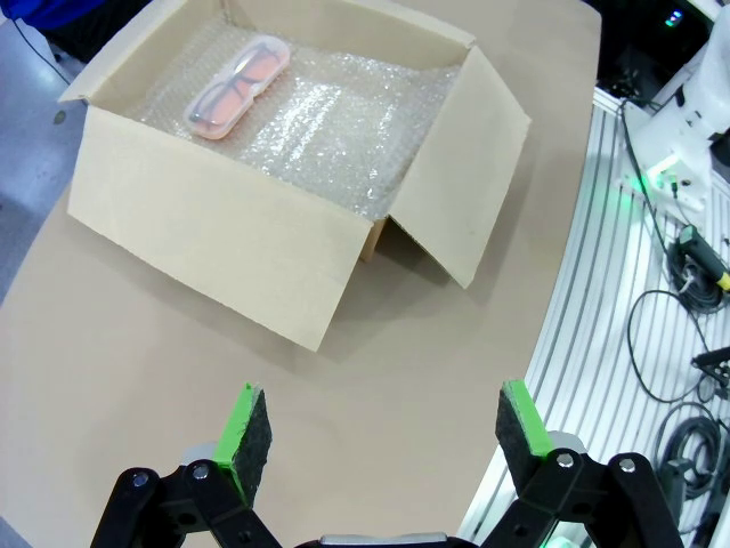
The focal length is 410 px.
1. Who is nearer to the camera, the spot at (338, 176) or the box @ (218, 244)?
box @ (218, 244)
2. Who is nearer to the camera, the spot at (395, 531) or the spot at (560, 111)?
spot at (395, 531)
3. Who is nearer to the camera, the spot at (314, 353) or the spot at (564, 160)?
spot at (314, 353)
4. Who is nearer to the camera, the spot at (347, 33) or the spot at (124, 133)?
spot at (124, 133)
